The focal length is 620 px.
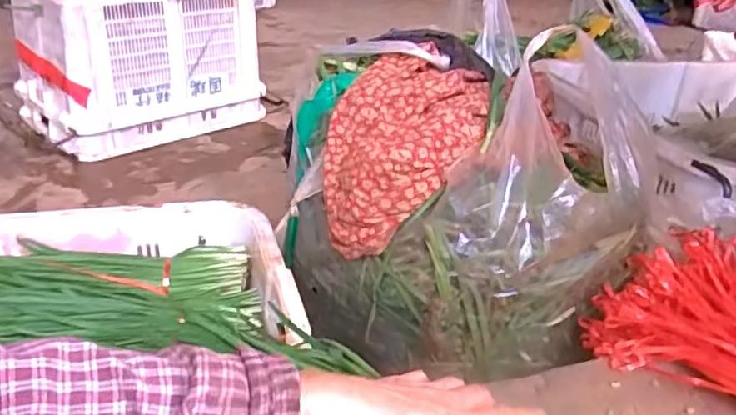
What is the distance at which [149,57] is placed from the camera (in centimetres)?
173.9

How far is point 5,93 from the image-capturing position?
189.1cm

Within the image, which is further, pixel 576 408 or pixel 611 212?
pixel 611 212

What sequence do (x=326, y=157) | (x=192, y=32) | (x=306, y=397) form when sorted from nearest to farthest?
(x=306, y=397) → (x=326, y=157) → (x=192, y=32)

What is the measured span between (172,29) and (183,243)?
112.6 centimetres

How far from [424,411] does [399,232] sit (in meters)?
0.319

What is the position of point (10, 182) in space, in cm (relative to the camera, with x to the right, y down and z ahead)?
(-92.8, -6.4, 159.8)

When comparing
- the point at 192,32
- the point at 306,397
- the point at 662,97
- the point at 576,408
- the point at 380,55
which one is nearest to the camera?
the point at 306,397

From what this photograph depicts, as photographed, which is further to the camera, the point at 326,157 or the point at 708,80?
the point at 708,80

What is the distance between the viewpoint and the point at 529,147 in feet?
2.180

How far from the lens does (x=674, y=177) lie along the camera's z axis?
0.770 m

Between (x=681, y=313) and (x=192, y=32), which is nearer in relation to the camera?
(x=681, y=313)

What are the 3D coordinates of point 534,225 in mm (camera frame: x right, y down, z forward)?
(171, 18, 636)

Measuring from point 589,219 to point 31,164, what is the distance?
1.520 metres

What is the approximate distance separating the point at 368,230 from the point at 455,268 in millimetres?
109

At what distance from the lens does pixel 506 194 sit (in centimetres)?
62.9

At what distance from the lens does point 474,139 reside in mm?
688

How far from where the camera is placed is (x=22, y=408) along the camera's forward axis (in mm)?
280

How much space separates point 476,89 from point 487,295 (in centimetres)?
31.0

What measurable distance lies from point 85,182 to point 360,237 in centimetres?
120.9

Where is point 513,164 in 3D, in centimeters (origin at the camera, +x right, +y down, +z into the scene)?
(14.9, -4.4, 63.1)

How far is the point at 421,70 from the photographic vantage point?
85.5cm

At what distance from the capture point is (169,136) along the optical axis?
1837mm
